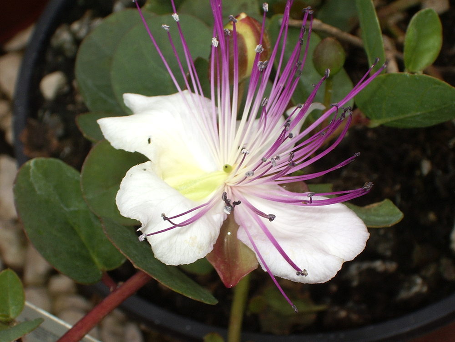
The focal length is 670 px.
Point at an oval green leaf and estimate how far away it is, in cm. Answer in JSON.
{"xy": [62, 221], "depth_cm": 16.6}
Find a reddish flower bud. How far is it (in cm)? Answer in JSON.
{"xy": [246, 45], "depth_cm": 14.9}
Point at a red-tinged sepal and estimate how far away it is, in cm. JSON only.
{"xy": [231, 255], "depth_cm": 14.2}
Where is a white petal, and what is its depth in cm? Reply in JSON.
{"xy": [303, 236], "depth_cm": 14.1}
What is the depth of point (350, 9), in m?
0.207
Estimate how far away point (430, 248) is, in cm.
20.7
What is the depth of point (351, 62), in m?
0.229
